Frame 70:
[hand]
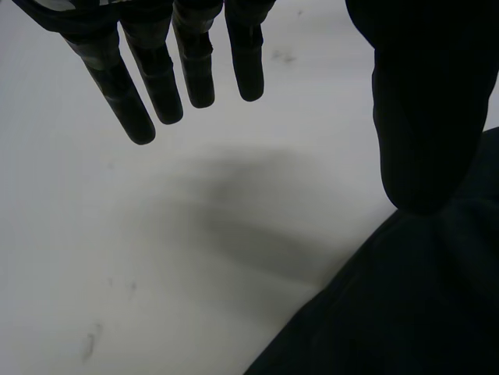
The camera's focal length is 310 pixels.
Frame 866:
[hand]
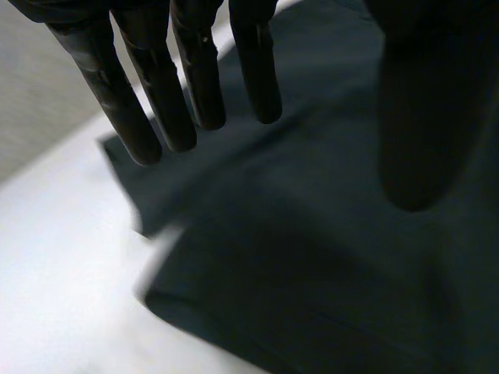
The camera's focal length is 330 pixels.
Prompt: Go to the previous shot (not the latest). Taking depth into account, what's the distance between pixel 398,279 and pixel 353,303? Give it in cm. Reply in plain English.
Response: The actual distance between pixel 398,279 and pixel 353,303 is close to 3.2 centimetres.

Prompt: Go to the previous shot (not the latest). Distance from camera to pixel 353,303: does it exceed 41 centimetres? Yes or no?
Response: No

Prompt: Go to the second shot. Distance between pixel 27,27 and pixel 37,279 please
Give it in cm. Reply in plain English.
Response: The Euclidean distance from pixel 27,27 to pixel 37,279 measures 47.9 centimetres.

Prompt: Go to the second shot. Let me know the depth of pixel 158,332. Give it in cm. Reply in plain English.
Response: Seen from the camera, pixel 158,332 lies at a depth of 24.8 centimetres.

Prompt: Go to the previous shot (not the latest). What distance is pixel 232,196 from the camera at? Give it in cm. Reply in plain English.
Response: Looking through the camera, pixel 232,196 is about 25.3 centimetres away.

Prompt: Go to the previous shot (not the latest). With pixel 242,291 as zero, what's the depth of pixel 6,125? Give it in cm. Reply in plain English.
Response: The extra depth of pixel 6,125 over pixel 242,291 is 20.4 centimetres.

